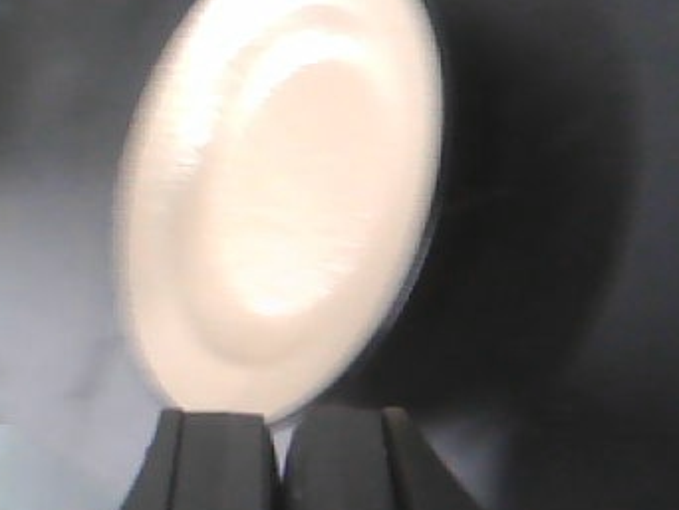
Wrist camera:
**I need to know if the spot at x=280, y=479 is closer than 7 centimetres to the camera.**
nope

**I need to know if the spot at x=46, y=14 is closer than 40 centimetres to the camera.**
nope

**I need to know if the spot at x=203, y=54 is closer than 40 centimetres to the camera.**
nope

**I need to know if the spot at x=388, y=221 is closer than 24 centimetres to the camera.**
nope

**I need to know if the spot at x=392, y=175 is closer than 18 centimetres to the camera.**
nope

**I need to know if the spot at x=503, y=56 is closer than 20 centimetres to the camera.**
nope

